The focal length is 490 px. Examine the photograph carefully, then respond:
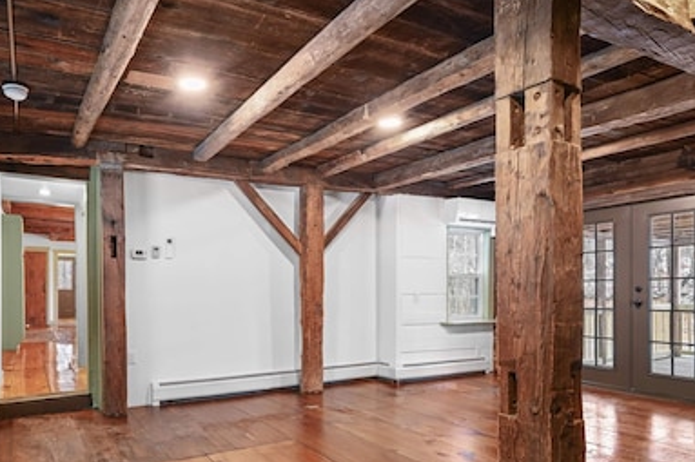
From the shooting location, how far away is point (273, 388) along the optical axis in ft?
16.6

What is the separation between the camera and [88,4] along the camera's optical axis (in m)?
2.08

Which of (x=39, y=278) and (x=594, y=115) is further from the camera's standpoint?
(x=39, y=278)

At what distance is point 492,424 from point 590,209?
310cm

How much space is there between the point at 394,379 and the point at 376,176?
238 centimetres

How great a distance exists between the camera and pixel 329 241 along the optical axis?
5696 millimetres

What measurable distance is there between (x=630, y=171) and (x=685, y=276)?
1.18 metres

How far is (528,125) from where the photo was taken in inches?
68.6

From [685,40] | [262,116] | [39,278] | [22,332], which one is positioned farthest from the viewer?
[39,278]

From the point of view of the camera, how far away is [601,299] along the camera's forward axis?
19.5 ft

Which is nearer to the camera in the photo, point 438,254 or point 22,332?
point 438,254

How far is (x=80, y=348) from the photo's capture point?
585 cm

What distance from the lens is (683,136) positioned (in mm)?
4384

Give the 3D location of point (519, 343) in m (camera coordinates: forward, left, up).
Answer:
(1.70, -0.56, -0.39)

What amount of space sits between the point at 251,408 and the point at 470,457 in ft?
6.75

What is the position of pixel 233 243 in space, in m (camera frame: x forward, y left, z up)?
(5.01, 1.24, -0.15)

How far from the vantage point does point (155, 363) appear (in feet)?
14.4

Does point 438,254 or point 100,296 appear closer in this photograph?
point 100,296

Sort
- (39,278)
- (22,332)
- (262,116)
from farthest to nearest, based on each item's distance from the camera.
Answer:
1. (39,278)
2. (22,332)
3. (262,116)

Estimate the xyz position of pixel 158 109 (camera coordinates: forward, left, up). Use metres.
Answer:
(3.41, 1.38, 0.86)

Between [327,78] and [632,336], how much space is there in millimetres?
4529

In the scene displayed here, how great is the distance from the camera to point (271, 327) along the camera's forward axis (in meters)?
5.16

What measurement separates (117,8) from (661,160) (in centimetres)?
526
